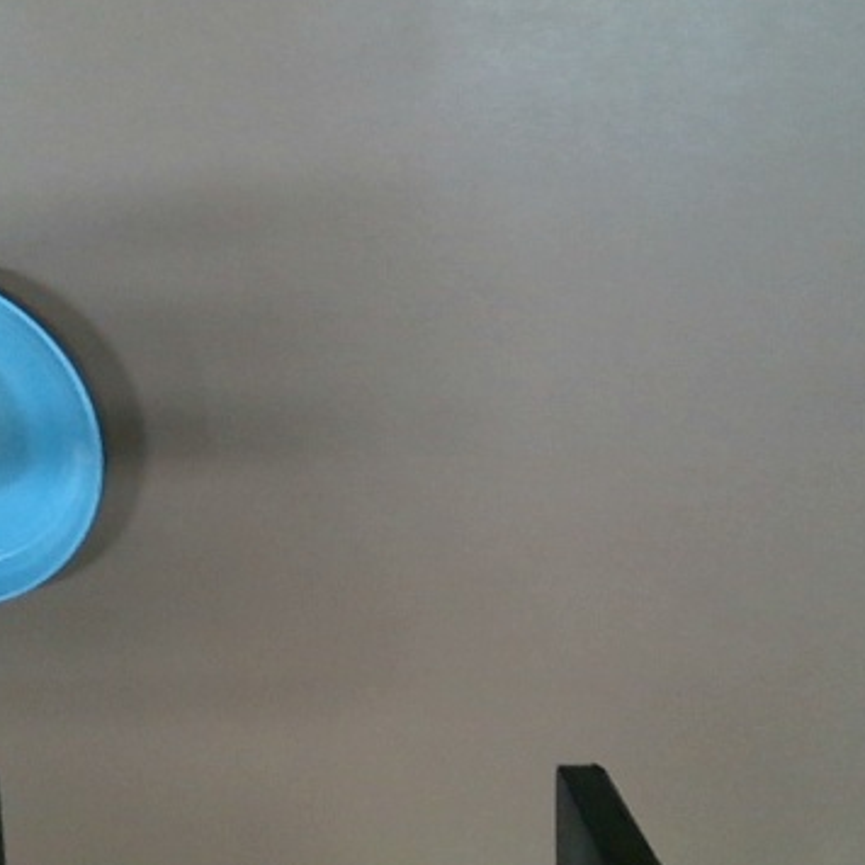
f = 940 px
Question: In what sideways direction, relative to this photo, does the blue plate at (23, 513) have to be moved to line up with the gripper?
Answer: Right

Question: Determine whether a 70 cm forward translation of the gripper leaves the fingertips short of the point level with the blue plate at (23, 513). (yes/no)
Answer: No

